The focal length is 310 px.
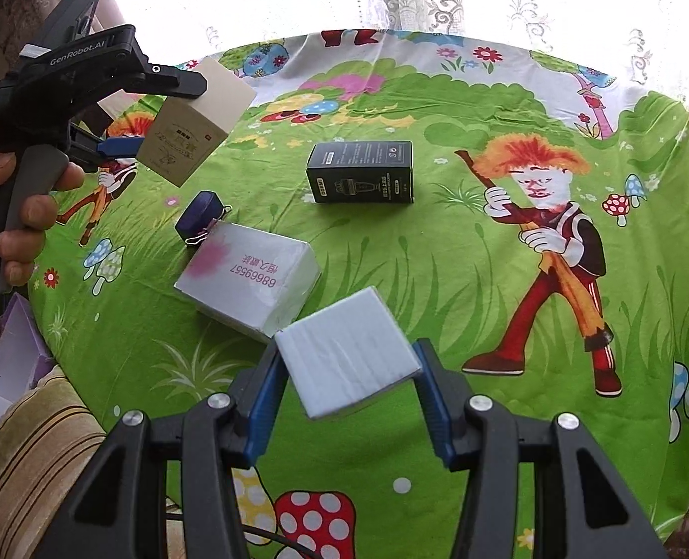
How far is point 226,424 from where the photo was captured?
71 mm

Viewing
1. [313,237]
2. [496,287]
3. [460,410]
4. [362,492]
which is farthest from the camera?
[313,237]

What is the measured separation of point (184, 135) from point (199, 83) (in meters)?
0.038

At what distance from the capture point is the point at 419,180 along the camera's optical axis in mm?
254

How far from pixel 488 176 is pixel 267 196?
20.9cm

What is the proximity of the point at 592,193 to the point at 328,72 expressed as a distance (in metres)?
0.413

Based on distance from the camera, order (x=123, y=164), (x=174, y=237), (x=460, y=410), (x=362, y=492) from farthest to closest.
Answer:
(x=123, y=164), (x=174, y=237), (x=362, y=492), (x=460, y=410)

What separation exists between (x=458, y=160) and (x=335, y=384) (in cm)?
24.9

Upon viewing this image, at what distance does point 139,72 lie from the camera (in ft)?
0.351

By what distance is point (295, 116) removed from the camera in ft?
1.199

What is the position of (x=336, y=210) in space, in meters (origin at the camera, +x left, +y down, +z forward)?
(0.007, -0.058, 0.253)

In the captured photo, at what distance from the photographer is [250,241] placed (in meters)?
0.204

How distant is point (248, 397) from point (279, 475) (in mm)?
115

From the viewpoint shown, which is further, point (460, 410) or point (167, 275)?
point (167, 275)

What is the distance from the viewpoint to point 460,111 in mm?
302

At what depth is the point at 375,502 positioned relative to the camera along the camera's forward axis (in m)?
0.137

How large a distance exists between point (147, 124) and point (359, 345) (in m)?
0.565

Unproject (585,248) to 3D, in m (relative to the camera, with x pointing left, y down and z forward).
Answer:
(-0.193, -0.022, 0.189)

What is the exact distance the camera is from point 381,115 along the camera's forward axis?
326 millimetres

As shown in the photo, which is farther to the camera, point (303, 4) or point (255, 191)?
point (303, 4)

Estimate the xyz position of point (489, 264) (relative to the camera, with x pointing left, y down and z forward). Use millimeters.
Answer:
(-102, -10, 200)

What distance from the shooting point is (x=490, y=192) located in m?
0.236

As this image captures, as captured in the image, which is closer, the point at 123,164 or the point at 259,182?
the point at 259,182
